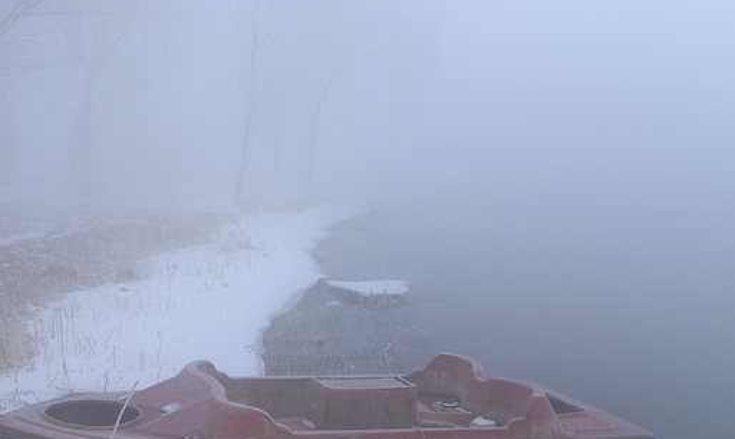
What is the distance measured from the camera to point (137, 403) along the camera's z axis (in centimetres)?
618

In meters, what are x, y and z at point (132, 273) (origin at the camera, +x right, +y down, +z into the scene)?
(-3.89, 0.89, 13.47)

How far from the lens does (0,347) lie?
7.96 meters

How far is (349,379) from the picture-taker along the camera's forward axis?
23.0ft

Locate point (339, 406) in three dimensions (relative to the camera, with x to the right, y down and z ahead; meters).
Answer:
(-0.23, 1.51, 6.62)

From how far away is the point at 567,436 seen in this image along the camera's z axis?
6681 mm

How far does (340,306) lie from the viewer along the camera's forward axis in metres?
14.0

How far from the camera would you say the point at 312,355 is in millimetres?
10440

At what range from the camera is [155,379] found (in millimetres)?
8273

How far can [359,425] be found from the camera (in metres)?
6.61

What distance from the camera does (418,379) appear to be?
796cm
